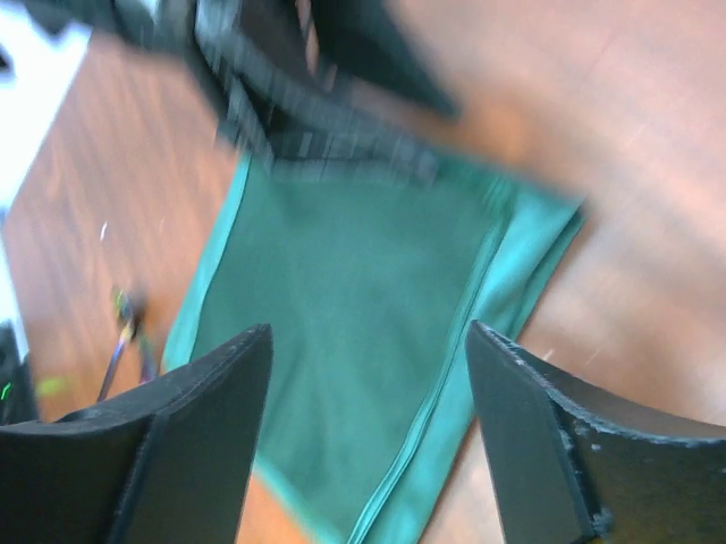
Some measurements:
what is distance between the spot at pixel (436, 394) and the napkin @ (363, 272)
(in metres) I get 0.083 metres.
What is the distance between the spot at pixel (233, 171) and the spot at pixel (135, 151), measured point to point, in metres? Estimated: 0.160 metres.
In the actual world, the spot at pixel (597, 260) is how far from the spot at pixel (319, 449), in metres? It comes to 0.192 metres.
